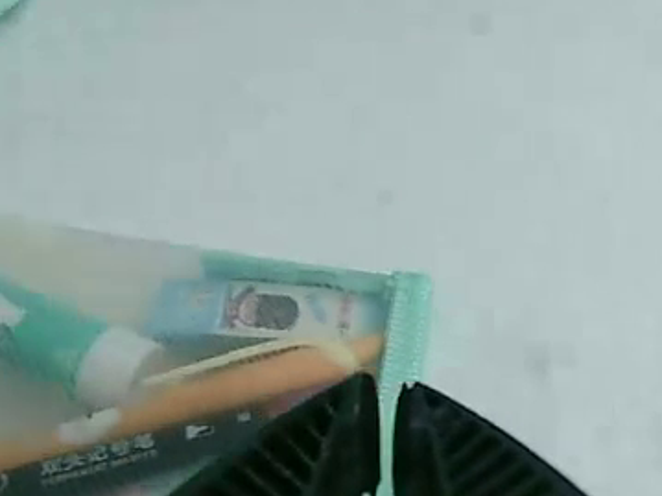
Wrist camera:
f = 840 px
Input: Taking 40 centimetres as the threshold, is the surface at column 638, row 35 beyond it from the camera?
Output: nope
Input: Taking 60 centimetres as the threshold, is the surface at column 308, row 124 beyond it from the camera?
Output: nope
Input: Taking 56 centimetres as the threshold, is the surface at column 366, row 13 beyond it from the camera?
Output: nope
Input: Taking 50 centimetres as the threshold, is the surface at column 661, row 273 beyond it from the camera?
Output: nope
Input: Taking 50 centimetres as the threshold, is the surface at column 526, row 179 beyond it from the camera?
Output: nope
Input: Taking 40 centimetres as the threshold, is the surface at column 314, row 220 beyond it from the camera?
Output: nope
